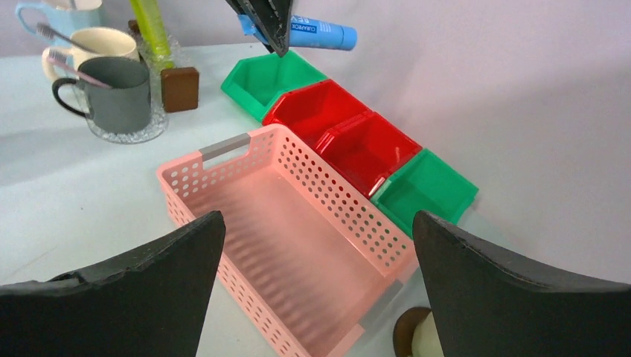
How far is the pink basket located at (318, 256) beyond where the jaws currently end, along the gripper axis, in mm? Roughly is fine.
125

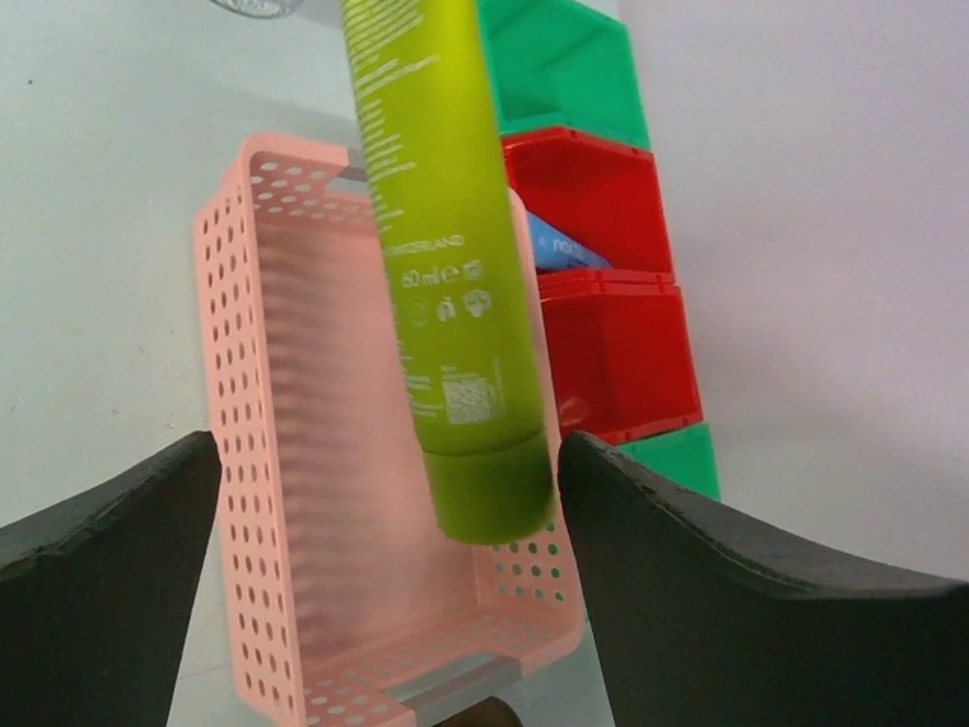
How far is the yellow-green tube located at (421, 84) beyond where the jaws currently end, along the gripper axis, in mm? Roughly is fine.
40

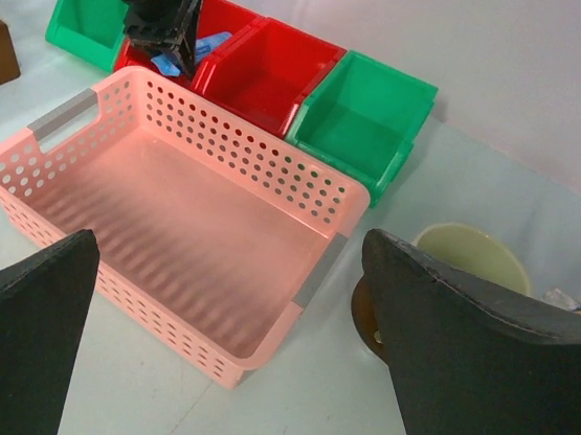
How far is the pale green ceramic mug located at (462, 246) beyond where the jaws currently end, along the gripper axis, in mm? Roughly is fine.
108

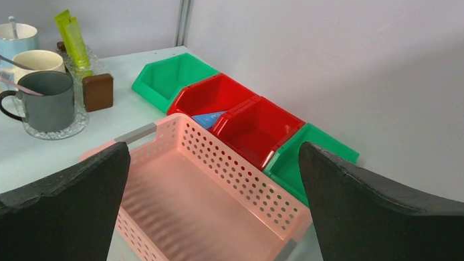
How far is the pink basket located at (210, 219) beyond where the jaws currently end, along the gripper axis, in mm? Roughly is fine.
82

